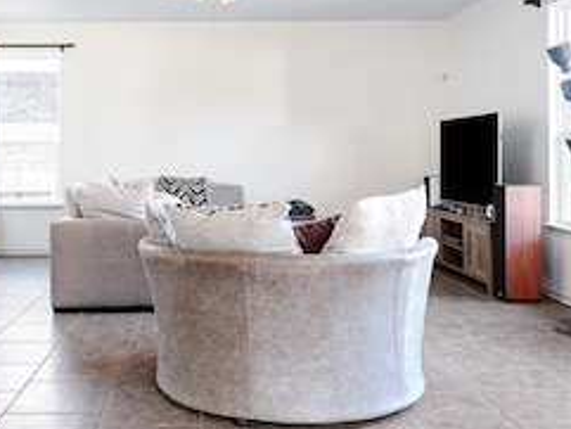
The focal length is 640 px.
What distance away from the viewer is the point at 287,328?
9.37 feet

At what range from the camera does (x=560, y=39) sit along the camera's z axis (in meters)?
5.38

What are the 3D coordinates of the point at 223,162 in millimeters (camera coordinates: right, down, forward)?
(-747, -624, 7370)

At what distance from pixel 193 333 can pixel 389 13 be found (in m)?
5.12

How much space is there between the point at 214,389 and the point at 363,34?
5.47 meters

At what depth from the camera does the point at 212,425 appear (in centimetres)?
293

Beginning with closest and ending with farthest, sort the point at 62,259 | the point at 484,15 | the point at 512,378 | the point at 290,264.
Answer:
the point at 290,264 → the point at 512,378 → the point at 62,259 → the point at 484,15

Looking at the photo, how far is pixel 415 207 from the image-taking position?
314cm

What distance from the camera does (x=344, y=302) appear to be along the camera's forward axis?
9.45ft

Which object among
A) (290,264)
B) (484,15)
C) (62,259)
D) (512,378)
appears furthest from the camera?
(484,15)

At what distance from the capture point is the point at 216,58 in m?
7.23

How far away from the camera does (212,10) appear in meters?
6.59

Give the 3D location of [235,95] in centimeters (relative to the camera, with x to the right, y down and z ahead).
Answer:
(-61, -139, 732)

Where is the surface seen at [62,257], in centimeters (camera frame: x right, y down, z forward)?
(-169, 31, 471)

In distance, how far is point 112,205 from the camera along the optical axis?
15.9 ft

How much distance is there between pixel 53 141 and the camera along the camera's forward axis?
7109 mm

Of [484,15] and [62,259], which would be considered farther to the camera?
[484,15]

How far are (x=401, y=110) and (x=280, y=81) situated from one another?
1.43 metres

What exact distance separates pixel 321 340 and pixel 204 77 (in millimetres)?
4960

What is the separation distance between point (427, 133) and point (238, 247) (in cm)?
518

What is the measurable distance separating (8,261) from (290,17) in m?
4.11

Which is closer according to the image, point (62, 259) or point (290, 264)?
point (290, 264)

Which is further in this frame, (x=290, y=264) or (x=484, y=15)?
(x=484, y=15)
